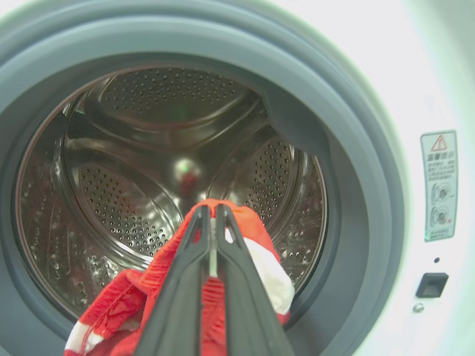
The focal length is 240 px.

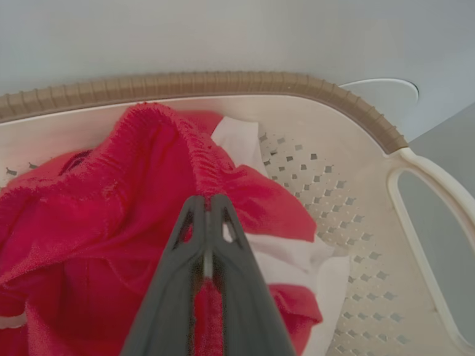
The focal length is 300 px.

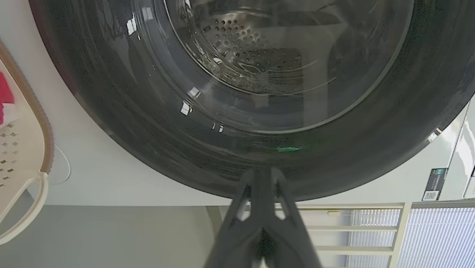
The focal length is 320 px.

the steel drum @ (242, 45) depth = 40.1cm
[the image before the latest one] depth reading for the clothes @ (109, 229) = 14.4cm
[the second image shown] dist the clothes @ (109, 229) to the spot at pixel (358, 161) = 13.5cm
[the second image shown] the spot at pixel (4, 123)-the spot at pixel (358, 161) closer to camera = The spot at pixel (4, 123)
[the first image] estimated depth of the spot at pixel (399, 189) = 15.7cm
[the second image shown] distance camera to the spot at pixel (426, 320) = 15.0cm
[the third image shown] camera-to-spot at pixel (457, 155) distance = 41.6cm
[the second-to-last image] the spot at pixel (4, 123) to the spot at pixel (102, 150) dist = 5.4cm
